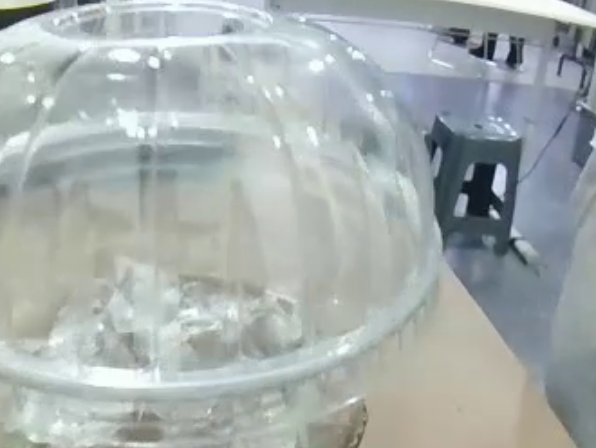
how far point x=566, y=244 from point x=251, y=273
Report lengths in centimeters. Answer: They're about 252.5 cm apart.
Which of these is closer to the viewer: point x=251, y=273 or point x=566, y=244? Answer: Point x=251, y=273 is the nearer one.
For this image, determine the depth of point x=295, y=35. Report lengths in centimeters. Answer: Depth: 9.8 cm.
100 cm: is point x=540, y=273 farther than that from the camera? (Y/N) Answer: Y
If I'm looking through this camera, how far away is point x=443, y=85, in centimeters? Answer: That's 418.5 cm.
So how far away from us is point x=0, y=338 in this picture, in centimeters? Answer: Roughly 7.7 cm from the viewpoint.
